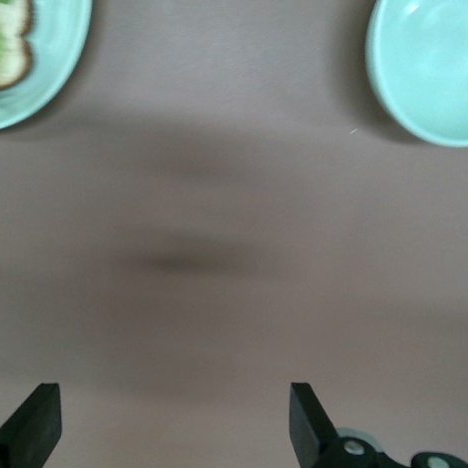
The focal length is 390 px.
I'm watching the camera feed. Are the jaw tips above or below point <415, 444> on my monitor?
above
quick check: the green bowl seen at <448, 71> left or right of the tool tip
right
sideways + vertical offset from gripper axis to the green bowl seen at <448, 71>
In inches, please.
right 7.3 in and up 6.9 in
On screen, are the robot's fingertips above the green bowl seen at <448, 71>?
no
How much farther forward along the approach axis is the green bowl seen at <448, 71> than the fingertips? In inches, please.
roughly 4.9 in
